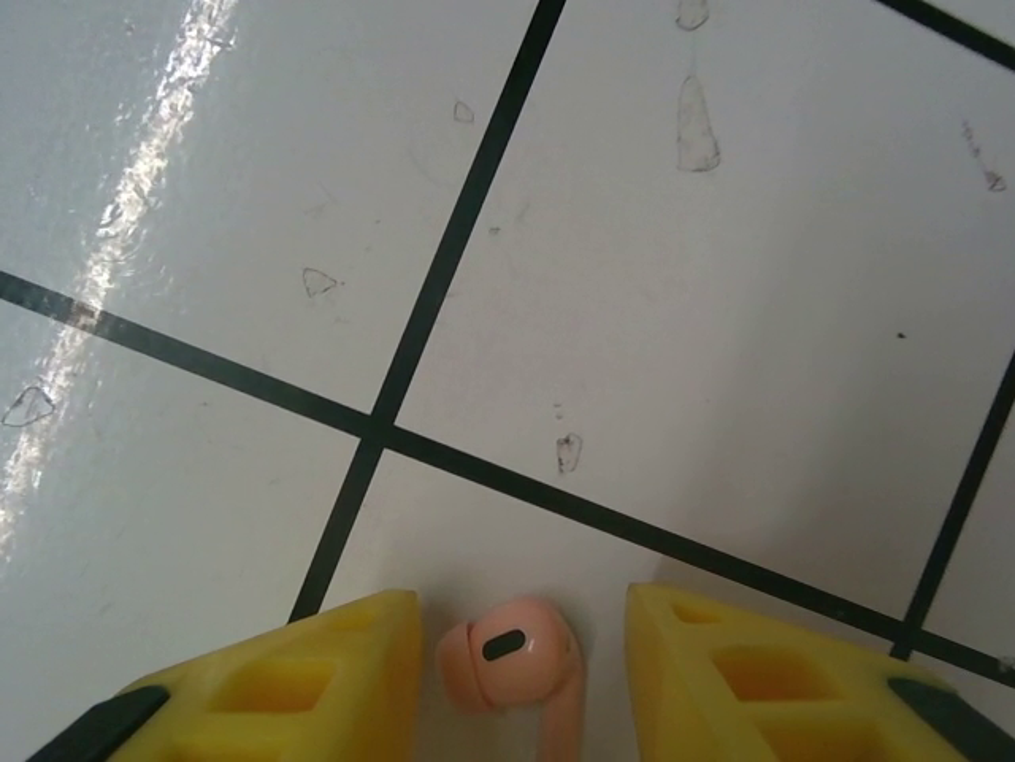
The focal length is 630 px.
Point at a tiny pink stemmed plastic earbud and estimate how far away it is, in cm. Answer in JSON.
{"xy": [516, 658], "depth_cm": 9.4}
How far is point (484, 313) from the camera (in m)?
0.100
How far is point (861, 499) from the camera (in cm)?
10.9
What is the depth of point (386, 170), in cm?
9.8
